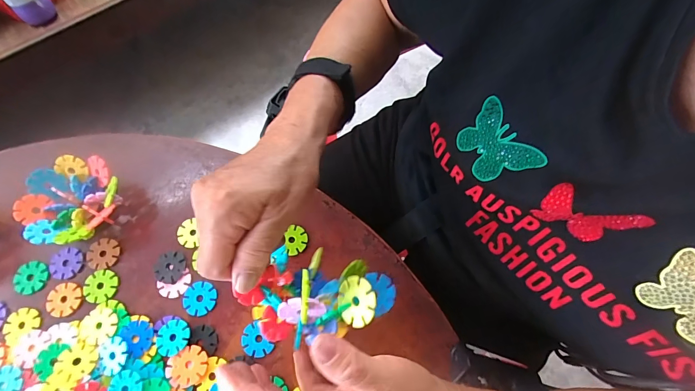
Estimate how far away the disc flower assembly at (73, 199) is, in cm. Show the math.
Edge pixels: (13, 203), (121, 203)
True size ≈ 11.0 cm
Apparent size = 121 - 13 = 108 px
Focal length ≈ 340 px
Distance = focal length * true size / apparent size = 340 * 11.0 / 108 = 34.6 cm
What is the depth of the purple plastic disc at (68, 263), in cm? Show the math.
Edge pixels: (49, 264), (83, 264)
True size ≈ 3.5 cm
Apparent size = 83 - 49 = 34 px
Distance = focal length * true size / apparent size = 340 * 3.5 / 34 = 35.0 cm
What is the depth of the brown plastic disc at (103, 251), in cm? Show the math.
Edge pixels: (86, 253), (120, 253)
True size ≈ 3.5 cm
Apparent size = 120 - 86 = 34 px
Distance = focal length * true size / apparent size = 340 * 3.5 / 34 = 35.0 cm
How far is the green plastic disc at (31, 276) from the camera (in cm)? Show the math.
Edge pixels: (13, 278), (49, 278)
True size ≈ 3.6 cm
Apparent size = 49 - 13 = 36 px
Distance = focal length * true size / apparent size = 340 * 3.6 / 36 = 34.0 cm
